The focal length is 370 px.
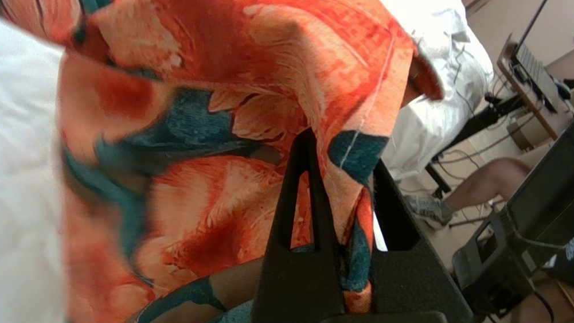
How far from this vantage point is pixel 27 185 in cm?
37.1

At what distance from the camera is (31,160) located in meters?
0.378

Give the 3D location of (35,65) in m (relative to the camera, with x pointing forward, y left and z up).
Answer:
(0.437, 0.292, 0.112)

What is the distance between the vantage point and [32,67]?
17.05 inches

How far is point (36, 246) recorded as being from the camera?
1.174 feet

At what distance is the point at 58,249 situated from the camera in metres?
0.365

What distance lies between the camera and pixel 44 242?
362mm

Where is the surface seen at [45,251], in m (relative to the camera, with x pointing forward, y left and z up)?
(0.360, 0.230, -0.086)

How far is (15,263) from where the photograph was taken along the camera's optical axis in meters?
0.343

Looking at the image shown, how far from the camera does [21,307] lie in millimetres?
327

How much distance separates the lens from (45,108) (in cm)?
41.2

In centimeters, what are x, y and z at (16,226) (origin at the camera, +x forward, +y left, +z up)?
(35.6, 25.5, -6.1)
